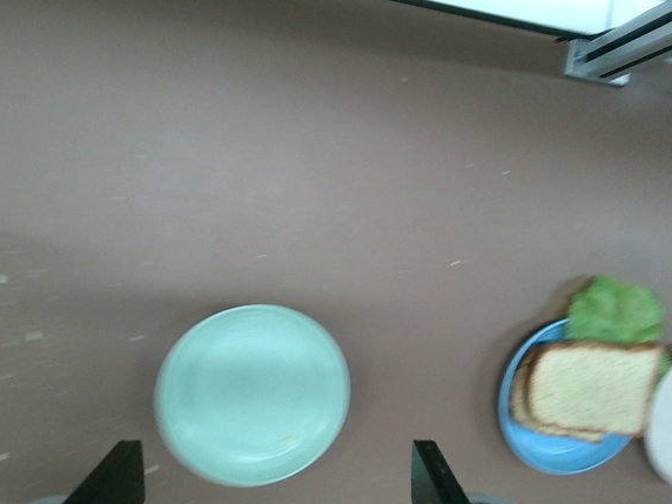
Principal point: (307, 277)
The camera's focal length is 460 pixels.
[request] Determine the 3D coordinates of the top bread slice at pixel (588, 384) in the camera frame, defined as x right, y down, z forward, and express them in centimetres.
[reply] (32.1, 12.3, 51.8)
